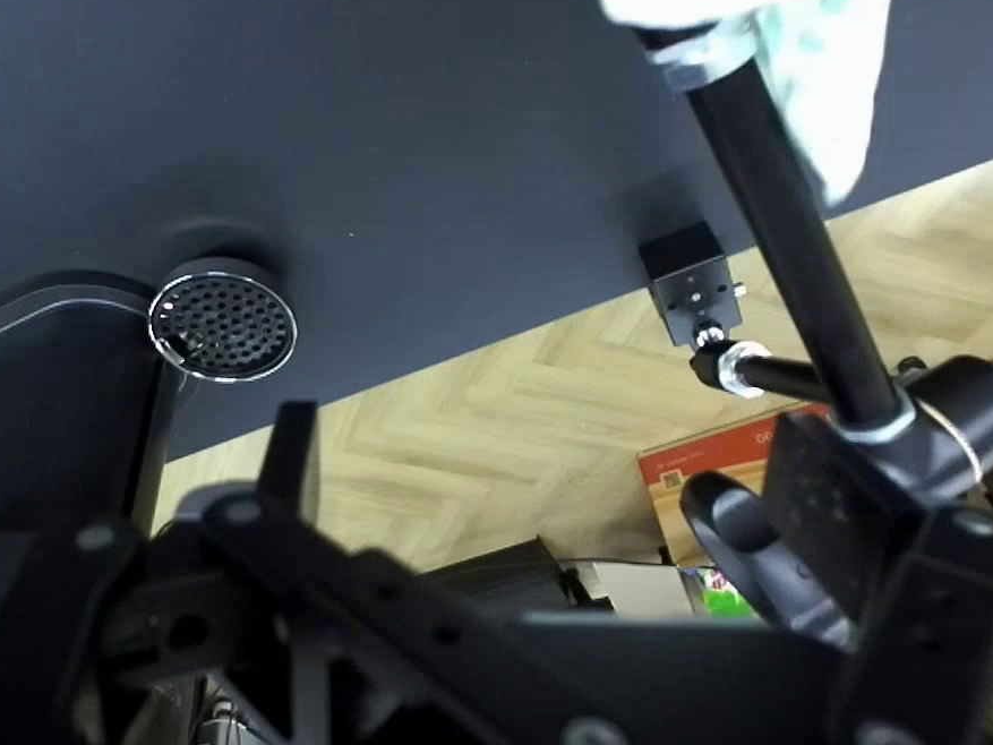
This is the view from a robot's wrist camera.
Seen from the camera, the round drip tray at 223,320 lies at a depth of 51.2 cm.
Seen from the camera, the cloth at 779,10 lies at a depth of 21.5 cm.
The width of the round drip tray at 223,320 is 8.9 cm.
